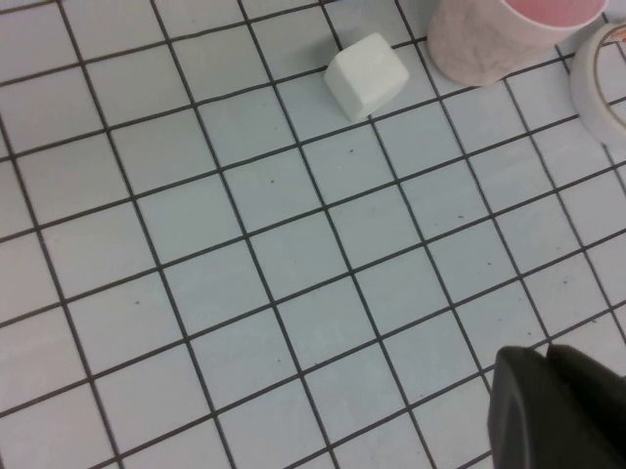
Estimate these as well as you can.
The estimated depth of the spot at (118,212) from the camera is 32.4 cm.
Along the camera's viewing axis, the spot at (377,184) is 37.5 cm out.
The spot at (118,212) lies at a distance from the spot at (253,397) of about 12.5 cm.
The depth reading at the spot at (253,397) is 32.9 cm.
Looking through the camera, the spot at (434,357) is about 36.3 cm away.
